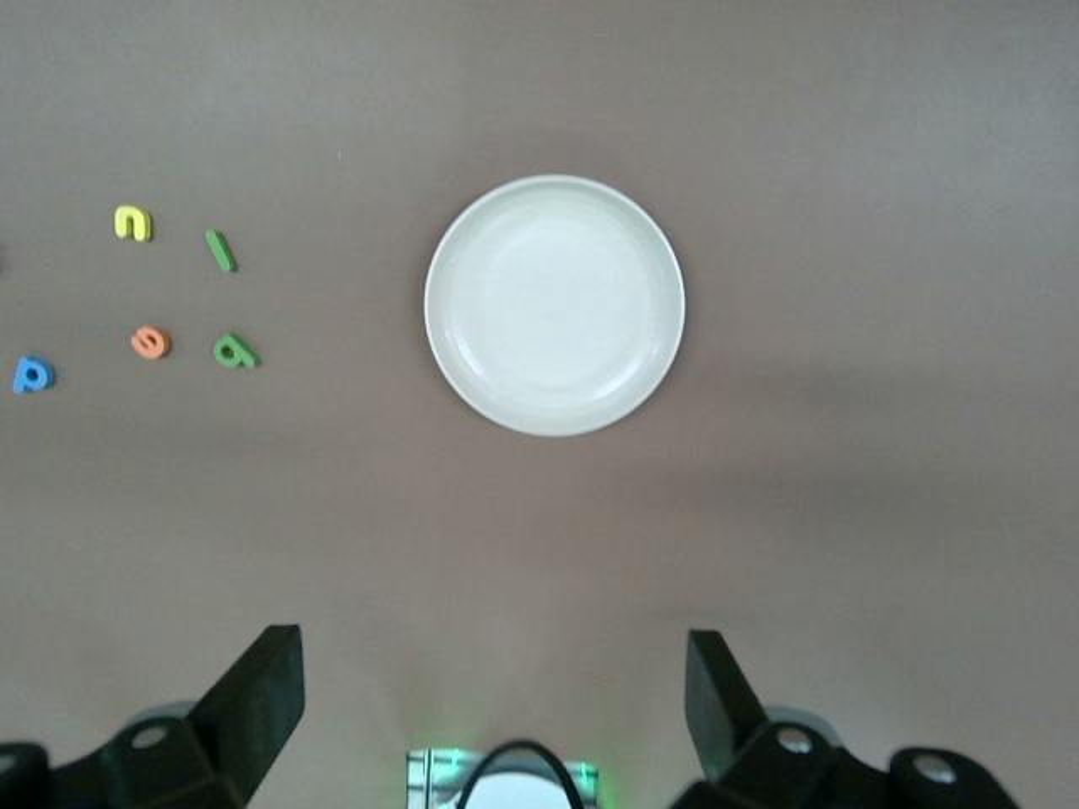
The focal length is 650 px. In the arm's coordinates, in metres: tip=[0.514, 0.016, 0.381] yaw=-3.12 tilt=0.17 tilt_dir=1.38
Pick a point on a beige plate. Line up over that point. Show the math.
Beige plate: at (553, 304)
Going straight down, the gripper lands at: (541, 348)
Offset right in the picture ≈ 0.010 m
Offset up in the picture ≈ 0.036 m
Picture right, in the arm's axes = (cos(yaw), sin(yaw)) = (cos(-3.12), sin(-3.12)) = (-1.000, -0.022)
Picture up, in the arm's axes = (-sin(yaw), cos(yaw)) = (0.022, -1.000)
Move = offset right × picture right + offset up × picture up = 0.010 × (-1.000, -0.022) + 0.036 × (0.022, -1.000) = (-0.009, -0.036) m
New position = tip + move = (0.514, 0.016) + (-0.009, -0.036) = (0.505, -0.020) m
Distance to move = √((-0.009)² + (-0.036)²) = 0.037 m
Lined up already (within 0.02 m)? 0.037 ≥ 0.02, so no
